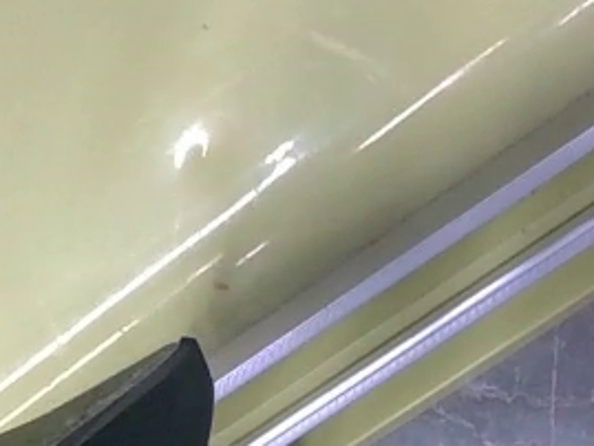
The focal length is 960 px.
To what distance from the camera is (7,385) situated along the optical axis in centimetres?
17.0

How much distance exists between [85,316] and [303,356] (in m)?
0.097

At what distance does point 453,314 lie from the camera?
0.812 ft

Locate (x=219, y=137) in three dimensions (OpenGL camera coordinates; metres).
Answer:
(-0.011, 0.013, -0.155)

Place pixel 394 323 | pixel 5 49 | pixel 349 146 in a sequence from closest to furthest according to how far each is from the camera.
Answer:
pixel 349 146, pixel 5 49, pixel 394 323

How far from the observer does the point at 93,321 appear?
0.165 metres

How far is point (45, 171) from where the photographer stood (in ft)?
0.549

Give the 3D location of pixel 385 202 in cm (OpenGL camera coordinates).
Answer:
(1.4, 0.3, -15.0)

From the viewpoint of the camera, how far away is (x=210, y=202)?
155 mm

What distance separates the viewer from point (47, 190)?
167 mm

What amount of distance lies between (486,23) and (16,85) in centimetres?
8.0

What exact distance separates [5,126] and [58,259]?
0.96 inches

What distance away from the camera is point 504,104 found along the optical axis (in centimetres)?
14.4

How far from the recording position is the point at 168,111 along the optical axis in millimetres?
159

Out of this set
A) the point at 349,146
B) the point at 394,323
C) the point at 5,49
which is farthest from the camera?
the point at 394,323

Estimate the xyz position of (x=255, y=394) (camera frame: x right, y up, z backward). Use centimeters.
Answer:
(-1.0, -4.6, -26.0)

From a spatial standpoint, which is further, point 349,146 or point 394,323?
point 394,323

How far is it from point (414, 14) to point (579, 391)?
19.0 centimetres

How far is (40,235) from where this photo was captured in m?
0.167

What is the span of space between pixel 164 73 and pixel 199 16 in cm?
1.1
